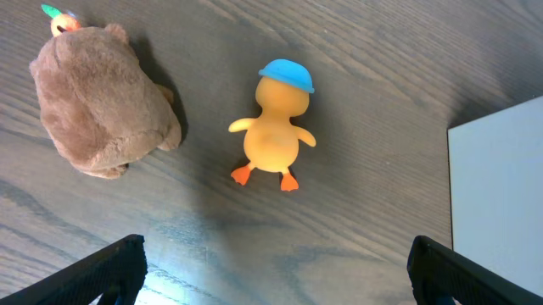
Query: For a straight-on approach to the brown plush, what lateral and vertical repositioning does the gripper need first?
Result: 0.106 m to the left / 0.013 m up
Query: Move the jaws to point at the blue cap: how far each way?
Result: 0.008 m to the right / 0.031 m up
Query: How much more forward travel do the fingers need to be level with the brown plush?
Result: 0.099 m
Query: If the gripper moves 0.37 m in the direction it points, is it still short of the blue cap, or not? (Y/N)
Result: N
